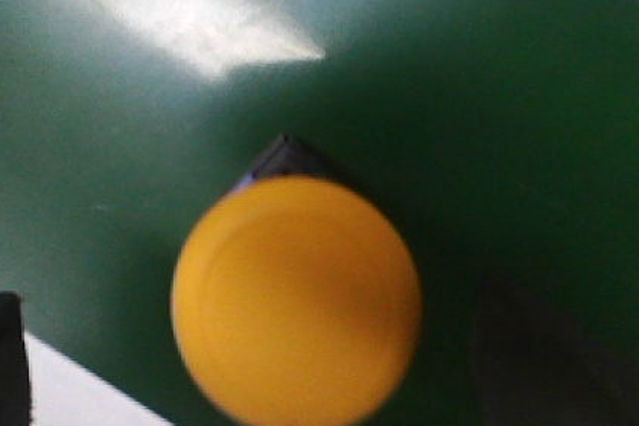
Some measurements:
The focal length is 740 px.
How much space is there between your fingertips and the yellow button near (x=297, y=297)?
1.4 centimeters
